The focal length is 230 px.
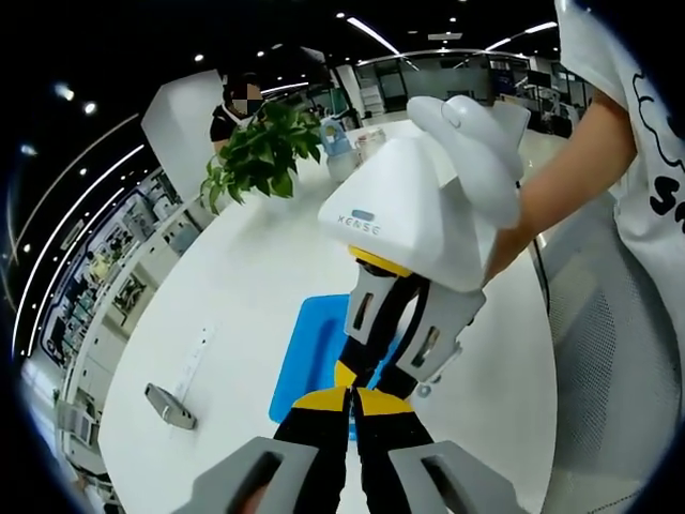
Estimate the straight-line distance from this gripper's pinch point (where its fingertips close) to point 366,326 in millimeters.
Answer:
41

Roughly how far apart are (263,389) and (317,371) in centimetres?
9.1

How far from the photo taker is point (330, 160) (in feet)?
2.02

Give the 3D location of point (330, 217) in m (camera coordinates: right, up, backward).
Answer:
(-0.009, 0.021, -0.081)

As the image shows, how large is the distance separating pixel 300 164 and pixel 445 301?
1131mm

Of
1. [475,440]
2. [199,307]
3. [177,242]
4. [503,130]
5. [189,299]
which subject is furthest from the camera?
[177,242]

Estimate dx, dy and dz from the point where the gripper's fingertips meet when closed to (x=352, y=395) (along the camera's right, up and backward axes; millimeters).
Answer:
(-4, -7, 5)

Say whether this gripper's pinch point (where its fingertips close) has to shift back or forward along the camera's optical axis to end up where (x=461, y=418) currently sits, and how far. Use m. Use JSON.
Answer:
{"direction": "forward", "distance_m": 0.069}

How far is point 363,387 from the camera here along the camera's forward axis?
0.15 meters

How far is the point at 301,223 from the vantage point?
1.845 ft

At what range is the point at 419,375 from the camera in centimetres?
12.4

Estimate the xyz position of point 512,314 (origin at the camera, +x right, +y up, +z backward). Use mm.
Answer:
(207, -51, -240)

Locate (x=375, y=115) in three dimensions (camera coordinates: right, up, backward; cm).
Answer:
(49.5, 382.5, -437.6)

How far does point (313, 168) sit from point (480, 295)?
3.116 feet

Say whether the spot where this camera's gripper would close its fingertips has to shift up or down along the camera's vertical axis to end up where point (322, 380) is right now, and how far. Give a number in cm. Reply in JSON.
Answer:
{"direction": "down", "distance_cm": 7.4}

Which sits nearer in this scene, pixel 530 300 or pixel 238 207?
pixel 530 300

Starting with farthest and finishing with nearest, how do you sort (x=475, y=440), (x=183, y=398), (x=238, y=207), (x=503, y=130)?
1. (x=238, y=207)
2. (x=183, y=398)
3. (x=475, y=440)
4. (x=503, y=130)

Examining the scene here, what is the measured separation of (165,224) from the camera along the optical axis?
5.818 feet

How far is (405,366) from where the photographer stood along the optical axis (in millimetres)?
129

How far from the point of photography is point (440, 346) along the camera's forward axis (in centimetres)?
11.8

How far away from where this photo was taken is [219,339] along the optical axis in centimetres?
36.7

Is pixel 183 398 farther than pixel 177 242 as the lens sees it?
No

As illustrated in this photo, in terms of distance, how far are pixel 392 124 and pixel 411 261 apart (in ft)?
4.80

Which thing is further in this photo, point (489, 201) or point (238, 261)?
point (238, 261)

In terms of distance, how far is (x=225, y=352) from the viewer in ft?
1.12

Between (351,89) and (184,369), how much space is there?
18.981 ft

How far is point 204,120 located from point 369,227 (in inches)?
125.92
